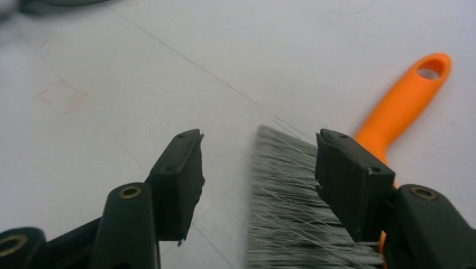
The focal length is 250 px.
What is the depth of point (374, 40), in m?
0.213
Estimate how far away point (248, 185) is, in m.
0.155
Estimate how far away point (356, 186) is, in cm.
7.2
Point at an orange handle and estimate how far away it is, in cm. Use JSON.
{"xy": [399, 109], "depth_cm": 15.7}
